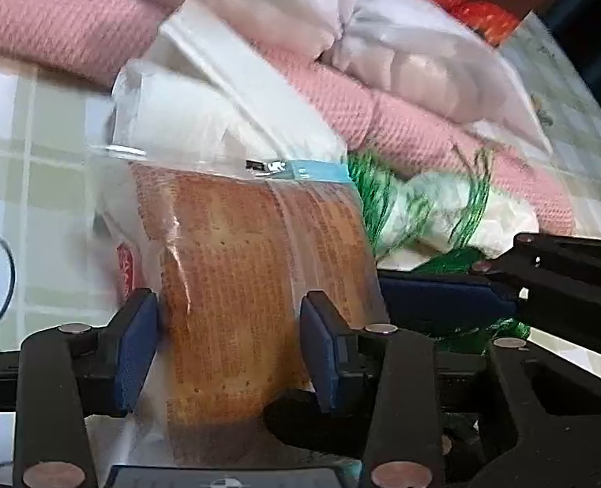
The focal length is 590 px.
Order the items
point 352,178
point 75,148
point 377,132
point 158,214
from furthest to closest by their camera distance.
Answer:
point 377,132
point 352,178
point 75,148
point 158,214

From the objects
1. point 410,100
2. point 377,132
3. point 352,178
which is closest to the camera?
point 352,178

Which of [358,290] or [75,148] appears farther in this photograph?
[75,148]

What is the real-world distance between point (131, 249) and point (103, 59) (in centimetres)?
10.1

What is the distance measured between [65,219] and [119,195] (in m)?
0.041

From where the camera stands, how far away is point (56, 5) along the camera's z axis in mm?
205

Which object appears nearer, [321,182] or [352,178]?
[321,182]

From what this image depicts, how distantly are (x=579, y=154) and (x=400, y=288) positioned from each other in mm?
380

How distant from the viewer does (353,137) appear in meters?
0.285

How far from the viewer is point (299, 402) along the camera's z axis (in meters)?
0.153

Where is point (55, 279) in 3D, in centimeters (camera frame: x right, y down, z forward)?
(-8.0, 1.3, 18.3)

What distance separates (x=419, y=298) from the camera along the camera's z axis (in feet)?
0.644

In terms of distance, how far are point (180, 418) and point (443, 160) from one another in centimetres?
21.3

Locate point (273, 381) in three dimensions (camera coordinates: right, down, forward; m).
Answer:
(-0.007, 0.038, 0.157)

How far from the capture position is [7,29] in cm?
19.8

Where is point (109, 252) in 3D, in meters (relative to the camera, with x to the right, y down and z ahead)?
(-0.067, 0.004, 0.199)

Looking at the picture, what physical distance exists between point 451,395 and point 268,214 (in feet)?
0.301

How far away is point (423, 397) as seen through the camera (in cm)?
8.3

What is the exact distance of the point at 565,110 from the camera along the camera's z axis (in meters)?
0.534

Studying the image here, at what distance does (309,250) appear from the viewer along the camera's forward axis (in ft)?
0.581

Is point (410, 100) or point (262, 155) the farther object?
point (410, 100)

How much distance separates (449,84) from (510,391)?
26.0 cm

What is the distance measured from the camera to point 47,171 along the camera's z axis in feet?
0.657
